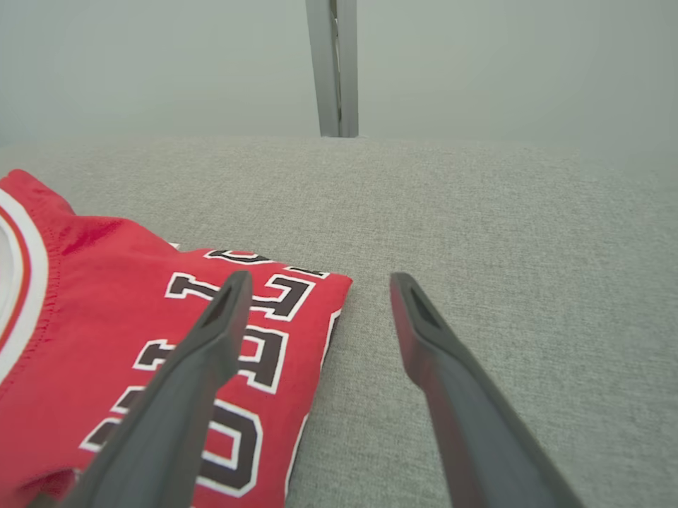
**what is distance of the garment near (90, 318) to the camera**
0.152 m

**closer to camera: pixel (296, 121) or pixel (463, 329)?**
pixel (463, 329)

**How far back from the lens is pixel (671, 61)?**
0.502 m

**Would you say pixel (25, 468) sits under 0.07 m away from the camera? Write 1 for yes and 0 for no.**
0

